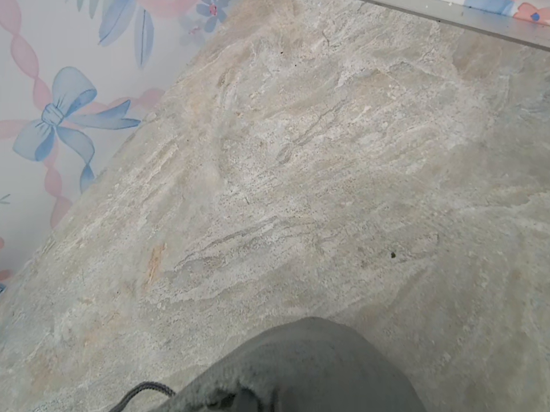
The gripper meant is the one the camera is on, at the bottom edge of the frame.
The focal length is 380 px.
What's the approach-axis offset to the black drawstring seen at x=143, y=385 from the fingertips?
About 189 millimetres

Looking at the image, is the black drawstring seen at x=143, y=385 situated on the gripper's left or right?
Left

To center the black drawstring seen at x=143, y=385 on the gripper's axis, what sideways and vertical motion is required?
Left: 123 millimetres; down: 234 millimetres

